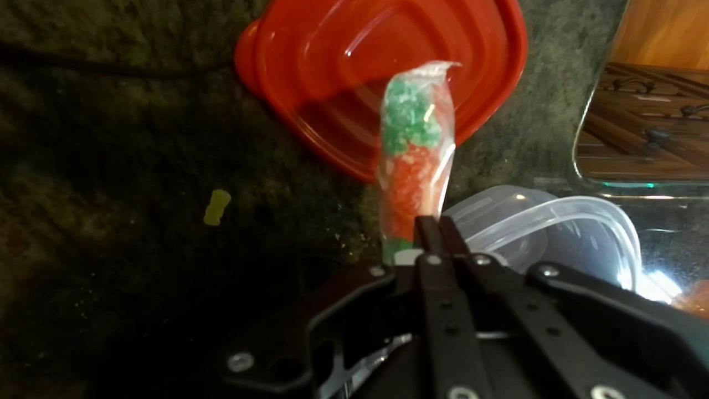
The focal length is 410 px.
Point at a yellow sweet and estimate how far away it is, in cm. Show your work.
Pixel: (217, 206)
Opposite edges: (210, 226), (224, 189)
Span in pixels = √((224 - 210)² + (226 - 189)²) = 40 px
Real span ≈ 3.1 cm
Depth = focal length × real span / span in pixels = 410 × 3.1 / 40 = 31.8 cm
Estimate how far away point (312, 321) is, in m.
0.098
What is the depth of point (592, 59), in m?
0.291
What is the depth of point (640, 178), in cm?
38.1
